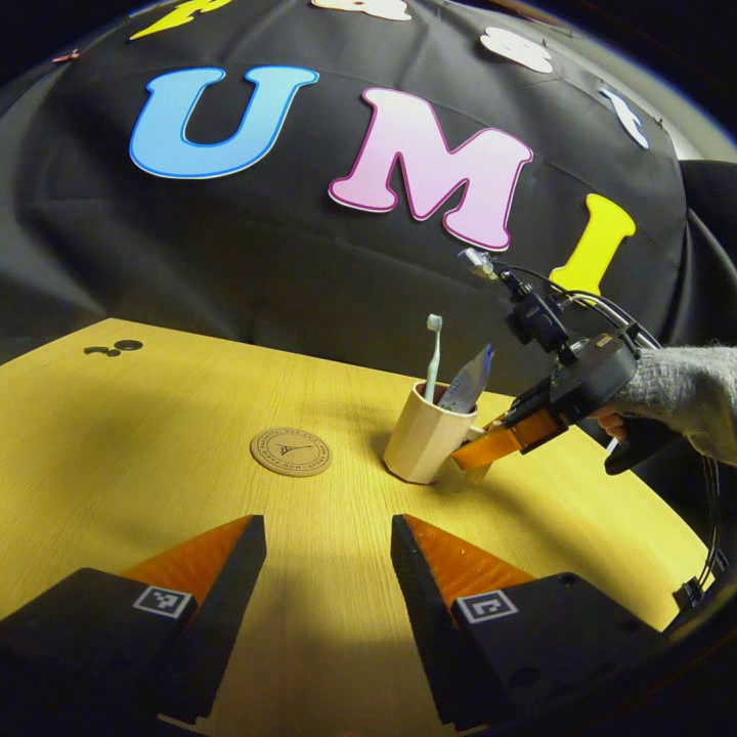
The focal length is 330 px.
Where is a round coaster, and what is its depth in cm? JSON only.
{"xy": [288, 448], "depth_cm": 35.7}
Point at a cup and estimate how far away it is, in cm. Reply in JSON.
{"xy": [433, 428], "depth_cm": 31.6}
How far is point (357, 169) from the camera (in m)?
0.447
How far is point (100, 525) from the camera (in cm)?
18.4
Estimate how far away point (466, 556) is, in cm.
10.4
